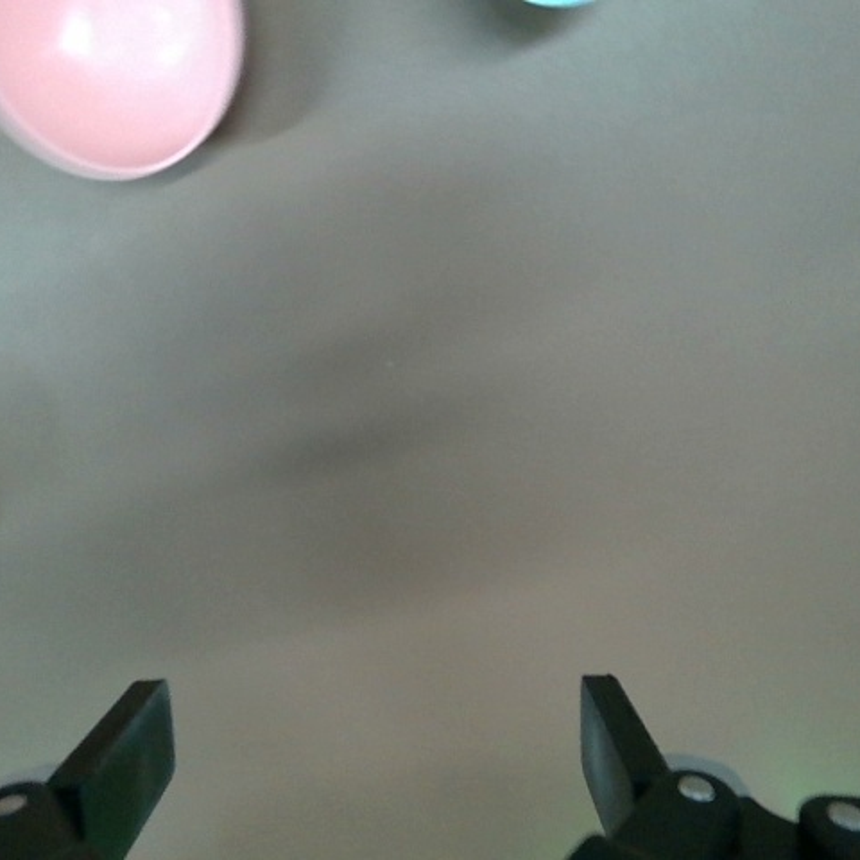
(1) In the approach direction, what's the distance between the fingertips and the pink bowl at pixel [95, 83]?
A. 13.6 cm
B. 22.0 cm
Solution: B.
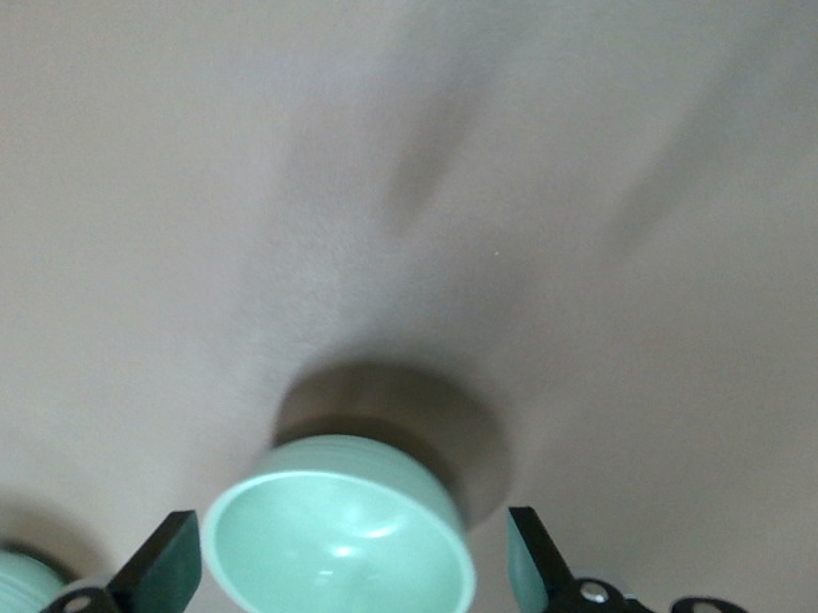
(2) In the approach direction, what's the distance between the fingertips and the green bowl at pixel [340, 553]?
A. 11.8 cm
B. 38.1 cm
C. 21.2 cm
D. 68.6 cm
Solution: A.
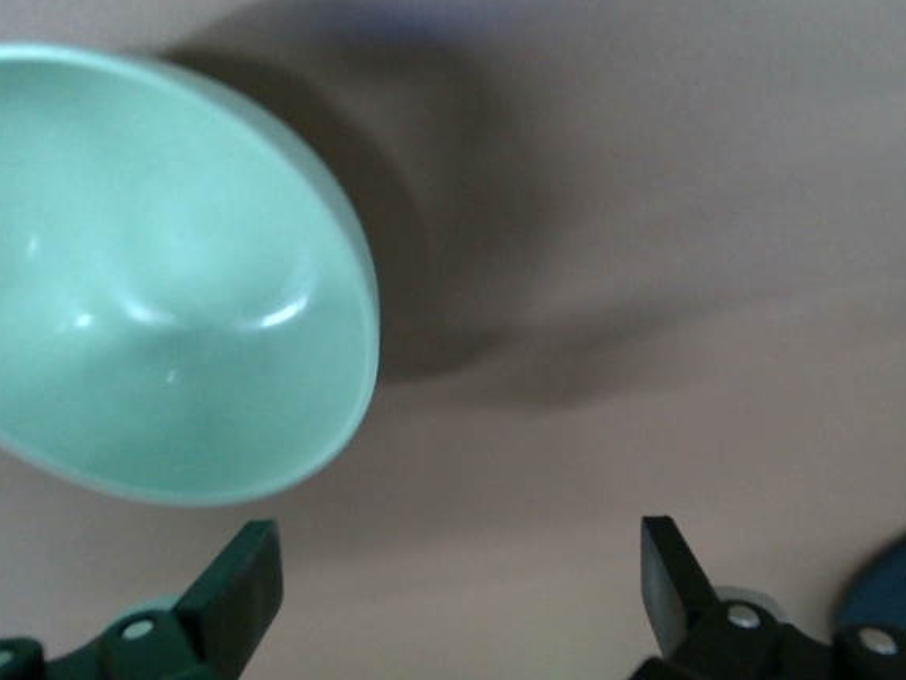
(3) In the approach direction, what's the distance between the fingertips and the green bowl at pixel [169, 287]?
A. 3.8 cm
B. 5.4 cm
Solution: B.
